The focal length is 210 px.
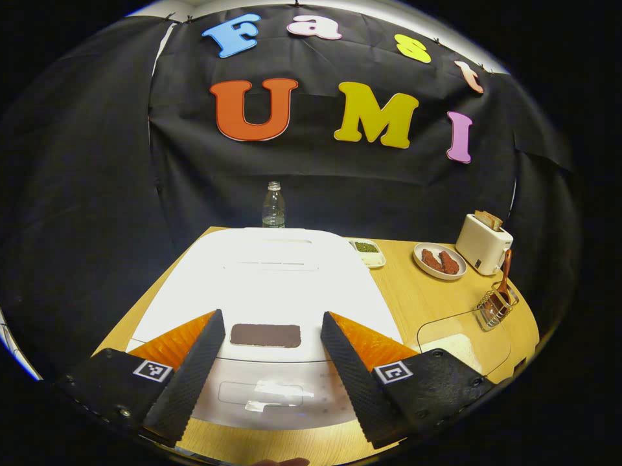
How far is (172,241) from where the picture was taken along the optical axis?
77.5 centimetres

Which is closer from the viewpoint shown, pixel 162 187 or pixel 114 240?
pixel 114 240

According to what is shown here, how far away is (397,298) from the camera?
410 millimetres

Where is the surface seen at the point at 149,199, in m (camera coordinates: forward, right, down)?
(0.608, -0.613, -0.154)

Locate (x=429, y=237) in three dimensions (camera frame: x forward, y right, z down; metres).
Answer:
(0.884, 0.574, 0.025)

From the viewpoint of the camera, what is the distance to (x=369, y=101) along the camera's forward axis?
580 millimetres

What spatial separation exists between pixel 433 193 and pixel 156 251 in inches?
47.97

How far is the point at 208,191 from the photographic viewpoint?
692 mm

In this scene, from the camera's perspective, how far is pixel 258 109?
56.9 centimetres

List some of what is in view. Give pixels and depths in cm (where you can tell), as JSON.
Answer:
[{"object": "water bottle", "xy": [273, 206]}, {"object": "wooden table", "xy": [419, 304], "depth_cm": 39.5}, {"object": "spoon holder", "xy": [494, 307]}, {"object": "white toaster", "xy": [481, 243]}, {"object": "flat button", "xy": [260, 393]}, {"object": "white rice cooker", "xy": [270, 279]}]

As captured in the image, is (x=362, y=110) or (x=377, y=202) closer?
(x=362, y=110)

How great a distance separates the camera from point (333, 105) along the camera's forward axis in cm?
58.5

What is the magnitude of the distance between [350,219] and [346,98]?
1.727ft

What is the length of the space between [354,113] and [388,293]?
0.649 metres

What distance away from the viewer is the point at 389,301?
1.316 feet

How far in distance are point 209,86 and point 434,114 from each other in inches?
34.17

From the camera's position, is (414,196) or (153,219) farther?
(414,196)

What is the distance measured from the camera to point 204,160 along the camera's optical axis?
630mm
